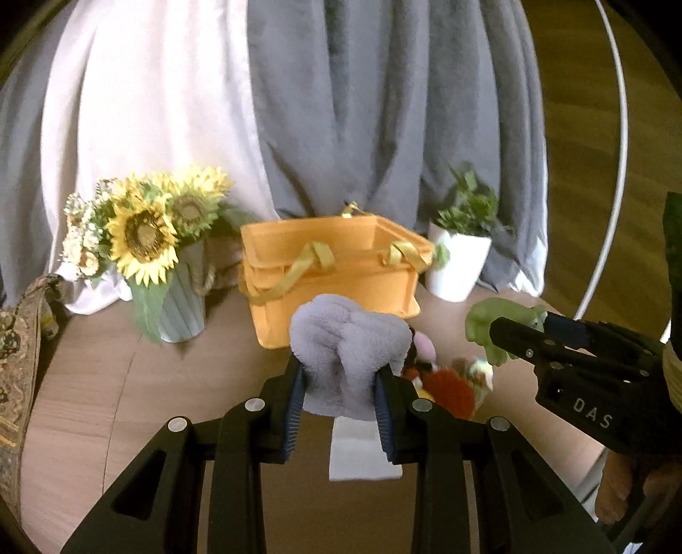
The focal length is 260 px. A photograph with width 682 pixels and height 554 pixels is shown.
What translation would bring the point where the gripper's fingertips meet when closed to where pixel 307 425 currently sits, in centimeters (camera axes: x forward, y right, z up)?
(14.5, -3.5, -12.4)

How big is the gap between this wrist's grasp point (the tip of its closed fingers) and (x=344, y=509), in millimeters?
188

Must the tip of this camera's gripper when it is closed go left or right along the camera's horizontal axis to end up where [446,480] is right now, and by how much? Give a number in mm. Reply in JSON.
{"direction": "right", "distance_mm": 26}

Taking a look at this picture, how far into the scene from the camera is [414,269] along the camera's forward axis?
16.09 inches

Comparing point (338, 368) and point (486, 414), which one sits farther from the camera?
point (486, 414)

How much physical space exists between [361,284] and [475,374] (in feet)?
0.691

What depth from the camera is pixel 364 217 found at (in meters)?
0.528

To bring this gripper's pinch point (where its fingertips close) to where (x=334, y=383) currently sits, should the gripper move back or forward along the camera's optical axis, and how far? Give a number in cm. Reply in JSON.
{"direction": "back", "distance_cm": 2.0}

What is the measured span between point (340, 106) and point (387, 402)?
0.500 metres

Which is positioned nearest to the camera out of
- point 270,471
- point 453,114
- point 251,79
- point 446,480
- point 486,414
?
point 446,480

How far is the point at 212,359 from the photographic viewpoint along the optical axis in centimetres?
35.1

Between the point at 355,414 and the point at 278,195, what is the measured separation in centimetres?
51.4

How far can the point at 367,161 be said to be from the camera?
0.496 m

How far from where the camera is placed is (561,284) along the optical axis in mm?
503

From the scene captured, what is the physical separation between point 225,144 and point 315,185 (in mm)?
193

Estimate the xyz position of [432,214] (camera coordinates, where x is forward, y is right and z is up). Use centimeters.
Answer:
(62.2, 24.0, 19.1)

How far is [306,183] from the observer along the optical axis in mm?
482

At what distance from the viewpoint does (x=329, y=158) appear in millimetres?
449

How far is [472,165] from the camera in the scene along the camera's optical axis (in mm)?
486

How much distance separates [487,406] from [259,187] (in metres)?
0.535

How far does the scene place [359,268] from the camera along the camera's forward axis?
0.368m

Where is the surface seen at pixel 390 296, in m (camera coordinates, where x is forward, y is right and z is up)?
(0.433, 0.087, -0.012)

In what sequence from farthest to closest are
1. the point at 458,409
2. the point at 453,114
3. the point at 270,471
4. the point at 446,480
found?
the point at 453,114
the point at 458,409
the point at 270,471
the point at 446,480

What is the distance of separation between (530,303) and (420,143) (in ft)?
1.576

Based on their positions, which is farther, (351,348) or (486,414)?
(486,414)

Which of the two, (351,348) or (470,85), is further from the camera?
(470,85)

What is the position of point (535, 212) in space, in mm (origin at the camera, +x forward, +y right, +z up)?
(486, 480, 186)
